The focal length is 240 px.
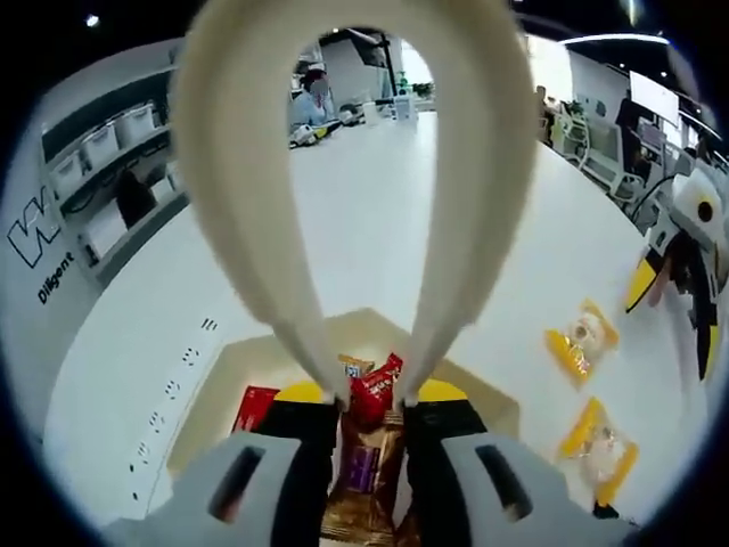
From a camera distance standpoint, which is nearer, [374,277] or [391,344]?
[391,344]

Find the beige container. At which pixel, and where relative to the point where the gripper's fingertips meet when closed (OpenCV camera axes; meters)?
(228, 388), offset (-0.095, 0.029, 0.007)

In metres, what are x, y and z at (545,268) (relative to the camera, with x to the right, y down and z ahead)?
(0.176, -0.005, 0.195)

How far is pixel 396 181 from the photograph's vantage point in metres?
0.393

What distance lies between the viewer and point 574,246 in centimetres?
20.8

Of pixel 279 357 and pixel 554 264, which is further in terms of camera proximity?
pixel 554 264

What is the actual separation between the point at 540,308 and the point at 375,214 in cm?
23.0

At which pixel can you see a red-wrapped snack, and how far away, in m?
(376, 390), 0.116 m

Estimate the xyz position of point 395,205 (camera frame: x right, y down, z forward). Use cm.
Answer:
(3.7, -9.5, 32.6)

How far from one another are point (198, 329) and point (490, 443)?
0.875ft

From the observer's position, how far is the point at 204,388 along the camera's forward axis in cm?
12.1

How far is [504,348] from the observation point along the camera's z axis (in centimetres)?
14.9

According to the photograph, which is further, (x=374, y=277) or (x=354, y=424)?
(x=374, y=277)

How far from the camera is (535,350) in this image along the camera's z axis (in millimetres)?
140

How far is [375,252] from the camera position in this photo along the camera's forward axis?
0.833ft

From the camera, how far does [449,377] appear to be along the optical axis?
0.397 ft

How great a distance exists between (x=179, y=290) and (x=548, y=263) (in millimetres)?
464

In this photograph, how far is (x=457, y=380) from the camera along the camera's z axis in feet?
0.386

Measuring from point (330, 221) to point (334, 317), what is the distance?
7.45 inches
